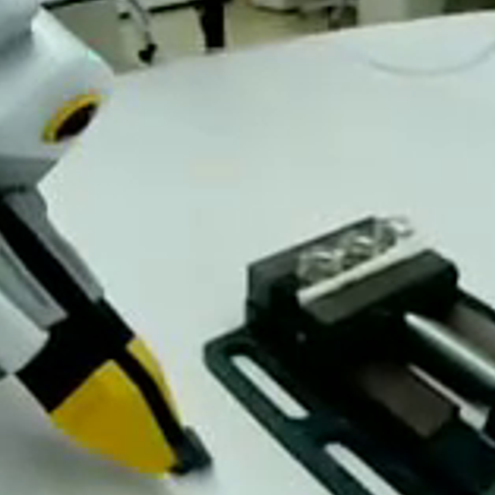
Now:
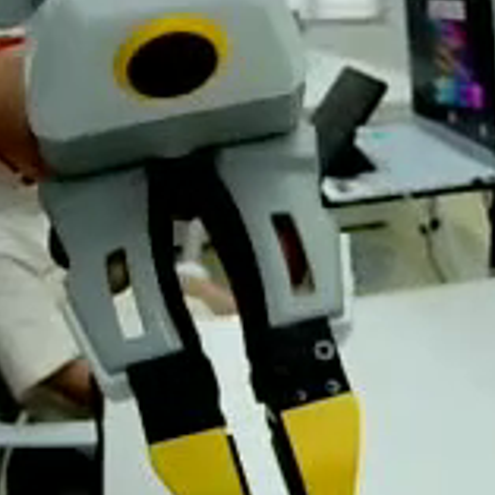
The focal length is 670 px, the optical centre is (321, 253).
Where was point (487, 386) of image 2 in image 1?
[203, 120]
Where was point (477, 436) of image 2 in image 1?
[196, 153]
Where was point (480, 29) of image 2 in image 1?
out of view
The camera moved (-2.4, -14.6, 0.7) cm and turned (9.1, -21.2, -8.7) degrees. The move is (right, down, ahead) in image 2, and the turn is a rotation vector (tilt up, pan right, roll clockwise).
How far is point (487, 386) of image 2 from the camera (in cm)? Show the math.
In image 1: (203, 120)
Lens distortion: too large to triangulate
Depth by eye ≈ 59.8 cm
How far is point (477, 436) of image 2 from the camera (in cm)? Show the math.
In image 1: (196, 153)
Lens distortion: too large to triangulate
Depth by eye ≈ 53.0 cm
